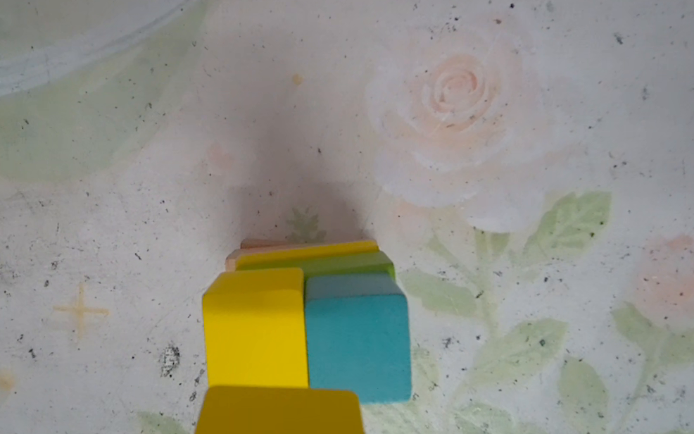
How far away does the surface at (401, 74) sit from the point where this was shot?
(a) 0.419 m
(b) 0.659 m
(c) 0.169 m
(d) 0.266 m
d
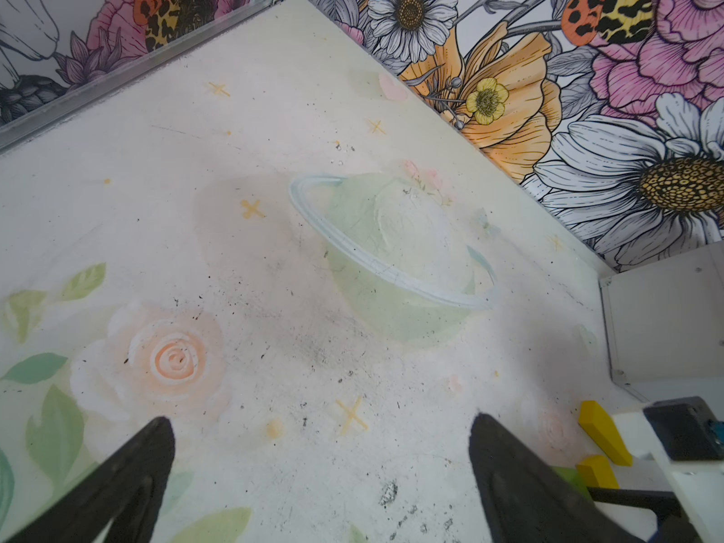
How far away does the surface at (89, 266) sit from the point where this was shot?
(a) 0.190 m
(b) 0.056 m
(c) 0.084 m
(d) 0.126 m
a
